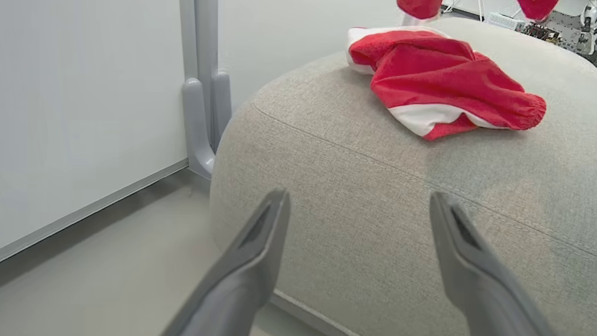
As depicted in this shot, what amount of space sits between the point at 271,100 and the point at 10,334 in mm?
463

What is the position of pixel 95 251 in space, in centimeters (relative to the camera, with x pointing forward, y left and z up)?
(61.3, 33.1, -13.8)

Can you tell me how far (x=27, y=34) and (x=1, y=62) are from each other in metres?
0.042

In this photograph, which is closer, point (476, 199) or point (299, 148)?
point (476, 199)

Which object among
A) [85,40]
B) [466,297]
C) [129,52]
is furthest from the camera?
[129,52]

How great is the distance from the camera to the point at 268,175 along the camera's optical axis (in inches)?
14.92

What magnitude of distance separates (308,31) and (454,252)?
0.876 metres

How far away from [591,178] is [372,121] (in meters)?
0.223

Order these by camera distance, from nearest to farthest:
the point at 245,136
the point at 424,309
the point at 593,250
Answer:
the point at 593,250 → the point at 424,309 → the point at 245,136

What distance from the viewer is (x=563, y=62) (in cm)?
69.6

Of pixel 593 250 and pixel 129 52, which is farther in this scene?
pixel 129 52

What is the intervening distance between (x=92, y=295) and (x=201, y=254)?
6.43 inches

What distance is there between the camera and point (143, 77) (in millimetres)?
579

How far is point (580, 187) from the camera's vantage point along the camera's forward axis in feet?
0.954

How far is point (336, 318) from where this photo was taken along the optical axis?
0.405 m

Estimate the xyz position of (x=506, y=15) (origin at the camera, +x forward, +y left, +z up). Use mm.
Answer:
(3271, -2066, 1530)

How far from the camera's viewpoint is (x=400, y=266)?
1.053 ft

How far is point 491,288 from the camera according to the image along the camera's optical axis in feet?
0.219

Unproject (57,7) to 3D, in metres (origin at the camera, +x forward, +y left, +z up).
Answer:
(0.447, 0.280, 0.187)

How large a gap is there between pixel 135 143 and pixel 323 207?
40.0 centimetres

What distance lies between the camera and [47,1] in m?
0.437

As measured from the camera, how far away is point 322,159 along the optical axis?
350 mm

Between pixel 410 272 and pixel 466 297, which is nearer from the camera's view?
pixel 466 297
